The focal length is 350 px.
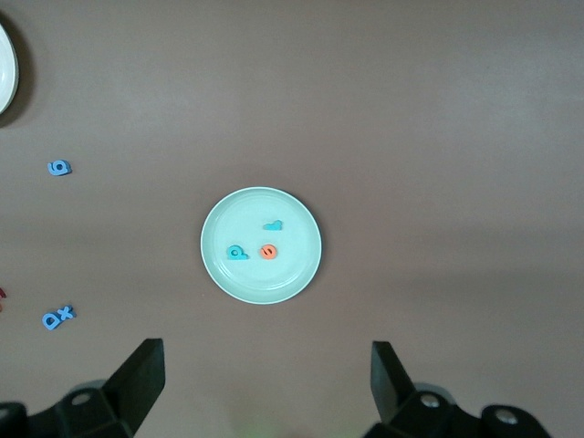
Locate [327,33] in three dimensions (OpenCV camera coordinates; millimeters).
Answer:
(49, -282, 529)

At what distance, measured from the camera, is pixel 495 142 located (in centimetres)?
54.1

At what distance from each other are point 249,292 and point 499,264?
419 mm

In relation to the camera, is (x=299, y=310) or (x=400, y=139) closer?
(x=400, y=139)

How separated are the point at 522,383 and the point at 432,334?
0.183 m

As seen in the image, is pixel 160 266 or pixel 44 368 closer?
pixel 160 266

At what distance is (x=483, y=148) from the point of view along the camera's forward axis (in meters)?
0.544

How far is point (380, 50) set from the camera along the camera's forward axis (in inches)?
20.77

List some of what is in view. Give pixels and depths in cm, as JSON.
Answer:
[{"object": "green plate", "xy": [293, 266], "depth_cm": 59.8}]

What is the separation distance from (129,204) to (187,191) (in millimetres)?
109

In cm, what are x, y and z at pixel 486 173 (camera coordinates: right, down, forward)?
(30.2, -7.3, 55.1)

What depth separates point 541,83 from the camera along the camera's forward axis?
520mm

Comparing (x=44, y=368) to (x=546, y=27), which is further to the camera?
(x=44, y=368)

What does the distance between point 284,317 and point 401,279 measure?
21.4 centimetres

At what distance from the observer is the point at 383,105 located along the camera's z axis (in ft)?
1.781

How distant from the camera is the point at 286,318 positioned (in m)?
0.625

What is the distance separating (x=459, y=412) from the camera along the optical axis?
105mm

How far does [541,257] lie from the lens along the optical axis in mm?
569
